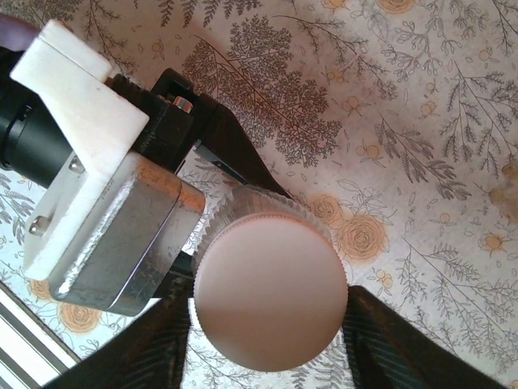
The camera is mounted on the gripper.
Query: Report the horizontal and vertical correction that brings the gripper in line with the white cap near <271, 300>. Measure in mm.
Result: 1 to the right and 7 up
